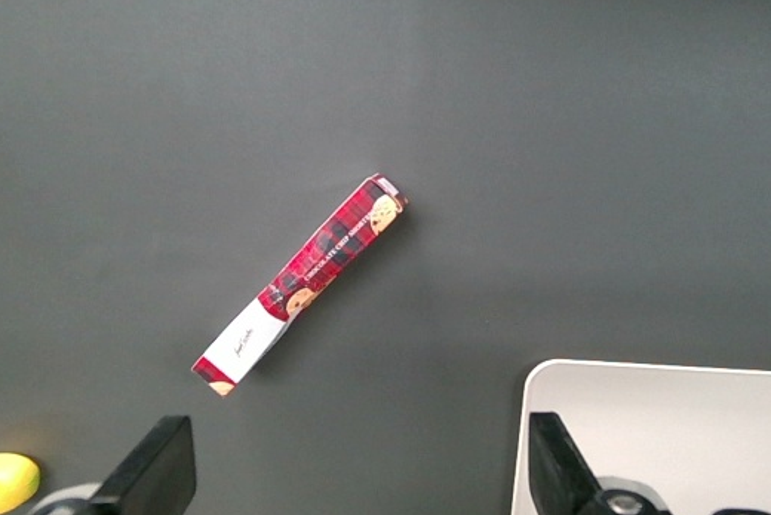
**Locate the cookie box and estimate the distance from the camera (mm).**
[309, 279], 487 mm

